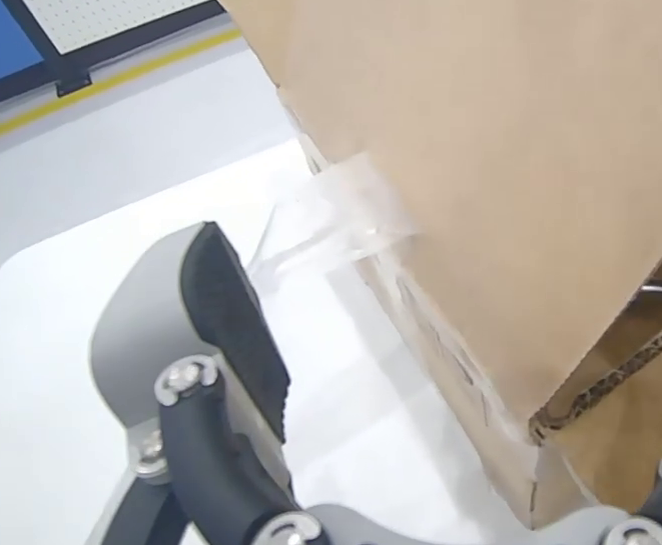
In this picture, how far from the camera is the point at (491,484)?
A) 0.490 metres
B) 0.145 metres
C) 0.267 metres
C) 0.267 metres
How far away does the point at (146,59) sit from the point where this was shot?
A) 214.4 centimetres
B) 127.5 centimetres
A) 214.4 centimetres
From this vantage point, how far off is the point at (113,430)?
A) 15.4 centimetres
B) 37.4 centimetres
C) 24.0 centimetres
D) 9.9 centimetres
B) 37.4 centimetres
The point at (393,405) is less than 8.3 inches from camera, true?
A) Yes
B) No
B) No
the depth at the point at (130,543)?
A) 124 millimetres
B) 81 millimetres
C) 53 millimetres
B) 81 millimetres
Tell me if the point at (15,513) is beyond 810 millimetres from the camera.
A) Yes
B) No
B) No
